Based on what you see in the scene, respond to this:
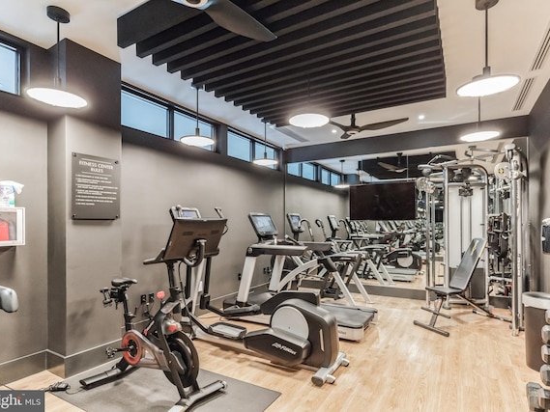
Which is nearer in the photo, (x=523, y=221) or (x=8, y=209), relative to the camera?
(x=8, y=209)

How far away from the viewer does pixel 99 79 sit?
11.5ft

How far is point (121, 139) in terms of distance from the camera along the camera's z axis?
3970 millimetres

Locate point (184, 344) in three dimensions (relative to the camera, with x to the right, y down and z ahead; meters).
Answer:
(-0.76, 1.16, 2.70)

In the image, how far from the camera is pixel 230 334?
145 inches

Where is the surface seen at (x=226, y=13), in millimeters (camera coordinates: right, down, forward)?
(-313, -1261, 2098)

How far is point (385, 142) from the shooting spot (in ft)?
21.0

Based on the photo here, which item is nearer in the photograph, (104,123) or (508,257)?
(104,123)

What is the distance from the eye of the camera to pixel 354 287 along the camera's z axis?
6.76 m

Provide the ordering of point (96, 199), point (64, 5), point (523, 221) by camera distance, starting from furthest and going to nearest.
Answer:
point (523, 221), point (96, 199), point (64, 5)

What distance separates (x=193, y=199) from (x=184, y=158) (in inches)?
25.8

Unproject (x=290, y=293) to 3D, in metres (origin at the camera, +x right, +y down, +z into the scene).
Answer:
(0.19, 1.07, 3.89)

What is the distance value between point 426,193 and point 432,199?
156 millimetres

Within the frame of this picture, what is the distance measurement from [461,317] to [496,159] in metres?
3.72

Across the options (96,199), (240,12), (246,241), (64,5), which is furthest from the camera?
(246,241)

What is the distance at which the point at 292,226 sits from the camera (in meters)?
6.05

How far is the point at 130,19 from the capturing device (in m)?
2.97

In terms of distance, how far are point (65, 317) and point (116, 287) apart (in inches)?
25.1

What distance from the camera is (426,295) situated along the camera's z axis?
5.60 meters

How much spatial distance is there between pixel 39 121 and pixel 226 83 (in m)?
2.07

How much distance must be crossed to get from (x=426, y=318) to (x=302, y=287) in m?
2.94

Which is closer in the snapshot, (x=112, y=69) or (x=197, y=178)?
(x=112, y=69)

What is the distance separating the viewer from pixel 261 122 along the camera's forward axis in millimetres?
6010
